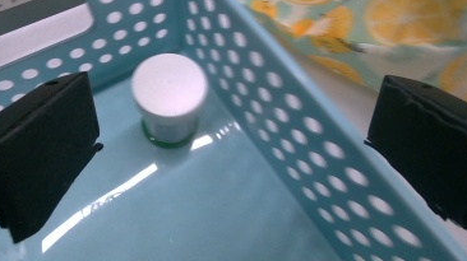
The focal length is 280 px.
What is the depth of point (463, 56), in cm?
15.3
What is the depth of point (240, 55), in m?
0.161
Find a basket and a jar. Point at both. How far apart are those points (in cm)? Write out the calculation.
Basket: at (276, 127), depth: about 16.4 cm
Jar: at (170, 96), depth: about 14.9 cm
Offset in the image plane: about 6.3 cm
Depth offset = 16.4 - 14.9 = 1.5 cm
Total distance = sqrt(offset in the image plane^2 + depth offset^2) = sqrt(6.3^2 + 1.5^2) = 6.5 cm
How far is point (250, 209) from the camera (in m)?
0.179
